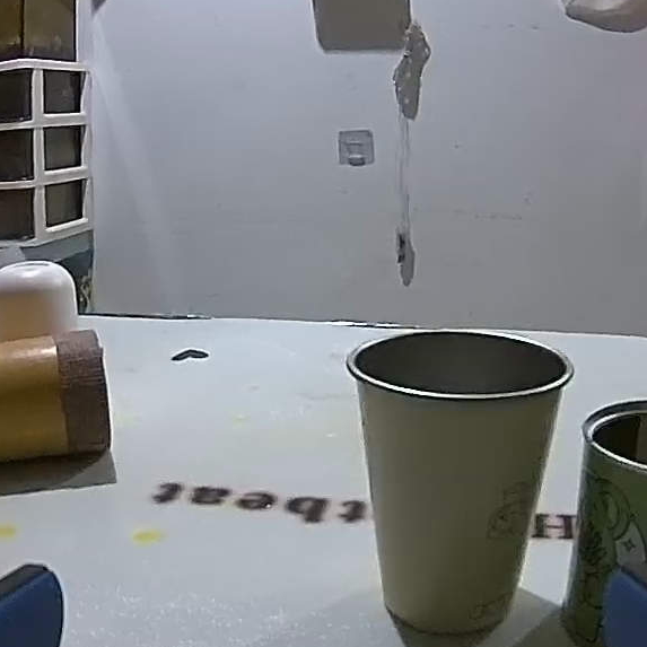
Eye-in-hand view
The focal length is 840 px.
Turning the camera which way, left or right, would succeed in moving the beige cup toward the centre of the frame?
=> right
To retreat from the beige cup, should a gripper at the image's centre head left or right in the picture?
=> left
